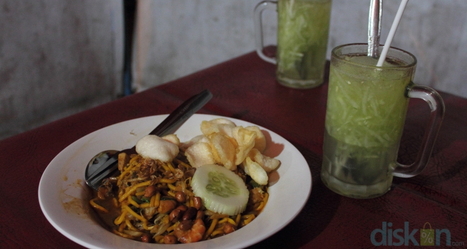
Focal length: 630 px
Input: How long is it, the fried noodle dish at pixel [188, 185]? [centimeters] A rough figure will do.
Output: about 16 centimeters
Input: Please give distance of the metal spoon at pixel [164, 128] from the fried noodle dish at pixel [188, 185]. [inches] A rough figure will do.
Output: about 4 inches
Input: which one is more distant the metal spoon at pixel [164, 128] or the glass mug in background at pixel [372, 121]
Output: the metal spoon
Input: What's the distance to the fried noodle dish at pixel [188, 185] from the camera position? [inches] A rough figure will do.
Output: about 21 inches
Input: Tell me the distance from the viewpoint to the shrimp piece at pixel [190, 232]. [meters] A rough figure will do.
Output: about 0.47 meters
